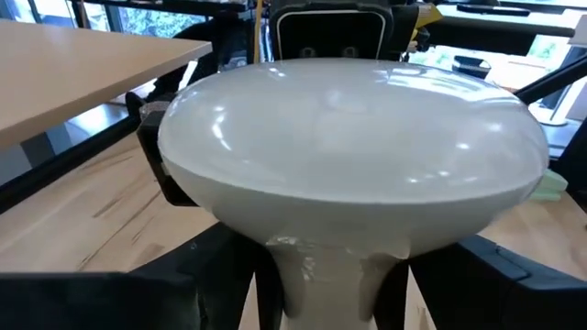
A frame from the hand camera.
Range to the surface at (505, 28)? Answer in inches. A rough figure will do. Tell me briefly.
About 26 in.

Estimate the distance between the camera and the surface at (41, 126). Answer in inches. A rough figure will do. Tell me briefly.
Estimated at 16 in.

How far is the surface at (102, 56) from where the picture was taken? Answer in inches. A rough figure will do. Tell me briefly.
27 in from the camera.

What's the depth to the surface at (326, 49)? Answer in inches. A rough figure will do. Answer in a sentence.
The depth is 6 in.

At what distance from the camera does the surface at (537, 98) appear? Answer in inches. A rough figure will do. Answer in a sentence.
It's 18 in away.

If you stretched a string from the surface at (537, 98) straight to the surface at (41, 126), how long would it be? Answer in inches. A rough figure will do. Tell me briefly.
Roughly 29 in.

What's the straight distance from the surface at (488, 298) over to the surface at (326, 49)? Answer in inches. A rough figure will do. Answer in a sentence.
I'd say 5 in.

